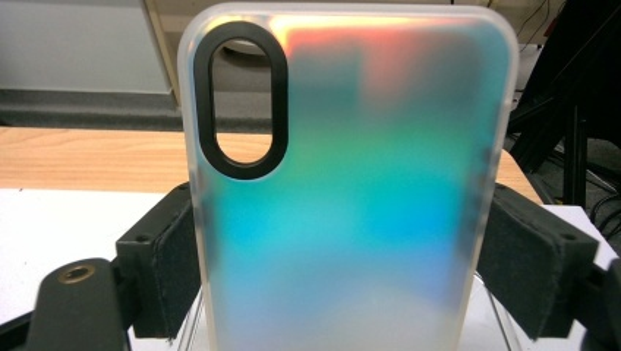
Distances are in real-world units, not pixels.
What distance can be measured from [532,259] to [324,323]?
51 millimetres

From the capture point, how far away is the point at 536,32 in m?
1.13

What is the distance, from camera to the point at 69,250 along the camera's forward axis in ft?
0.63

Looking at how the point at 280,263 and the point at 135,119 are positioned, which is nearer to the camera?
the point at 280,263

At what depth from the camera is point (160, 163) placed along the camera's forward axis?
277mm

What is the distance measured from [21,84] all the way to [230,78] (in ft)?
2.81

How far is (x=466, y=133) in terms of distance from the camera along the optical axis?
67 millimetres

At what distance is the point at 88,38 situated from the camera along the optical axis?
3.839ft

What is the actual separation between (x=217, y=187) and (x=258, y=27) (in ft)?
0.11

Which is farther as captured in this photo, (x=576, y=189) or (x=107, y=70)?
(x=107, y=70)

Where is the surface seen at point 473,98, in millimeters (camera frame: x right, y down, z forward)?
(33, -16, 64)

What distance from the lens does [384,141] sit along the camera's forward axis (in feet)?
0.22

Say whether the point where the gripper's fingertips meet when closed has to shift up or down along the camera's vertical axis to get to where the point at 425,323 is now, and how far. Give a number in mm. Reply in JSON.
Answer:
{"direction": "down", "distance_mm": 33}

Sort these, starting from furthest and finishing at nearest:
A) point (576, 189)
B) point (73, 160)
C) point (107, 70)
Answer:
point (107, 70), point (576, 189), point (73, 160)

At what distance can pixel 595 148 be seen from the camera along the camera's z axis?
131.5 centimetres

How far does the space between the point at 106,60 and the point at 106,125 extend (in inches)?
10.12

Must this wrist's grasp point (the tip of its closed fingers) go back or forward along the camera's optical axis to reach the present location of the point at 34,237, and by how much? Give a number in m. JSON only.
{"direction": "forward", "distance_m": 0.086}

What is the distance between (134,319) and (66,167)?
0.903ft

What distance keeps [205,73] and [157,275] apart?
4.0 cm

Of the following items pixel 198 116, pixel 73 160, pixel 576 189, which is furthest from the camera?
pixel 576 189

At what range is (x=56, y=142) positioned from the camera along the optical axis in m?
0.29

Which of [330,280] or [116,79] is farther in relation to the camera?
[116,79]

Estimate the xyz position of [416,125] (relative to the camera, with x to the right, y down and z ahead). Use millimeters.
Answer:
(22, -10, 67)

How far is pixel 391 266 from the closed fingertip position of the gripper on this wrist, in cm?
3.9

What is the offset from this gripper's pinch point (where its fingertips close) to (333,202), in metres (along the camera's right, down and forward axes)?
(-0.004, 0.000, -0.041)

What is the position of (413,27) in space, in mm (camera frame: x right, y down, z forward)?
(19, -28, 59)

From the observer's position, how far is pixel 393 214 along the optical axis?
7.4cm
